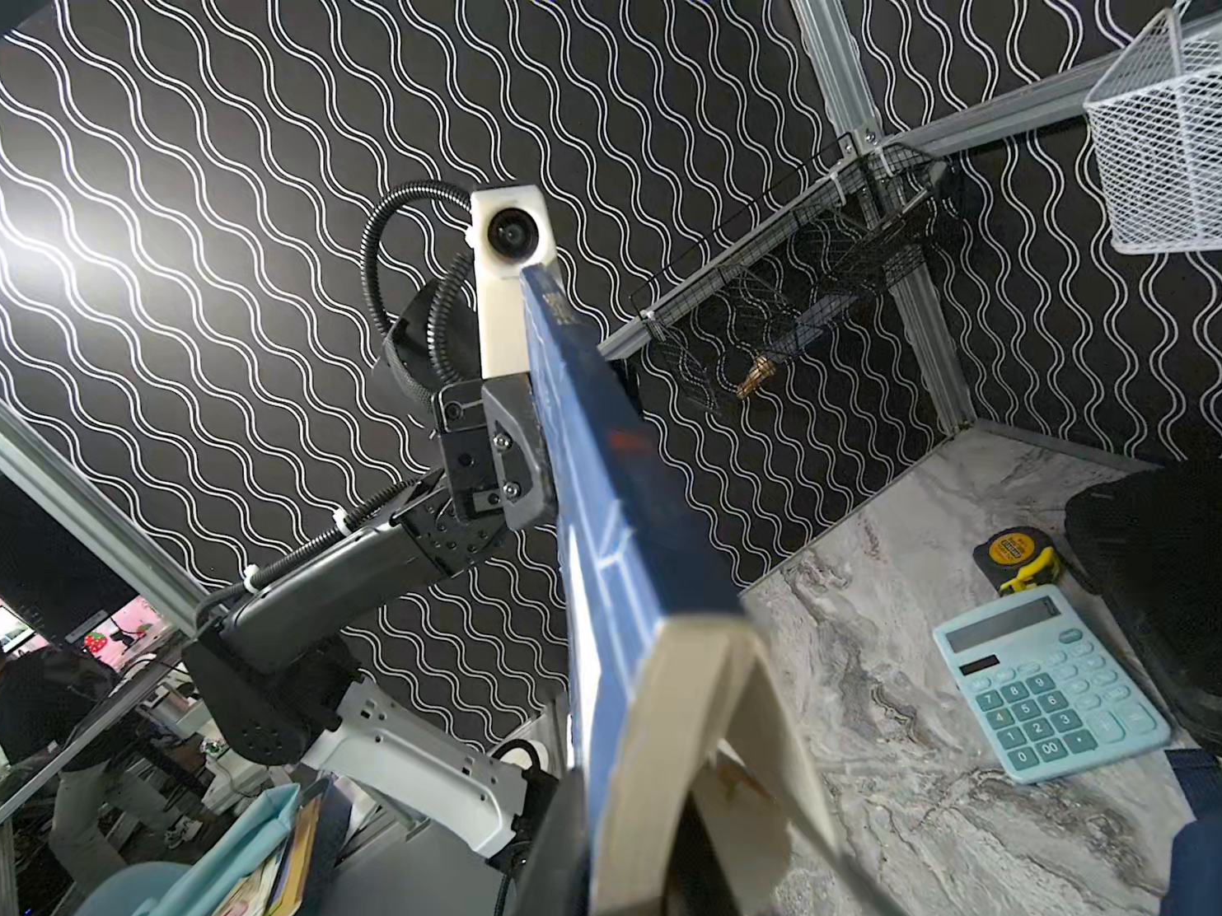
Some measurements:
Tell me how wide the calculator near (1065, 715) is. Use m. 0.121
